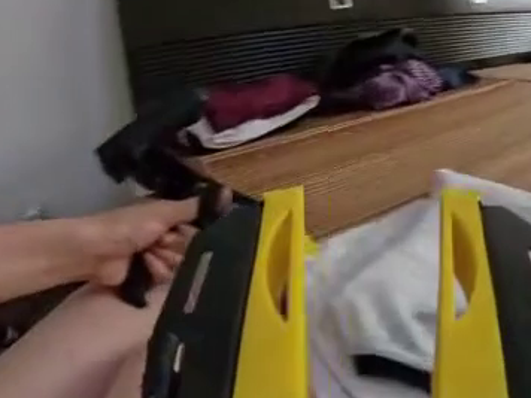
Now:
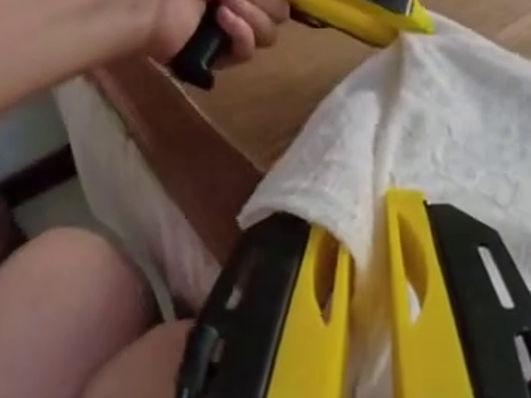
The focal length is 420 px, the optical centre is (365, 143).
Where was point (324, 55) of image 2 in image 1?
[343, 191]
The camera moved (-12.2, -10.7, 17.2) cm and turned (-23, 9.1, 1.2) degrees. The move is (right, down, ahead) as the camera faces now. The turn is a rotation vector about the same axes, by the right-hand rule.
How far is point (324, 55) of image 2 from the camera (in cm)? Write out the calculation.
In image 1: (343, 191)
Lens distortion: small
Without the rotation = (343, 191) rotated by (23, -9.1, -1.2) degrees = (271, 19)
Parallax in x = 271 − 324 = -53 px
Pixels from centre = 271 − 365 = -94 px
Depth = (focal length × move right − pixels from centre × move ahead) / parallax = (420 × (-12.2) − (-94) × 17.2) / (-53) = (-5124 − (-1616.8)) / (-53) = -3507.2 / (-53) = 66.2 cm
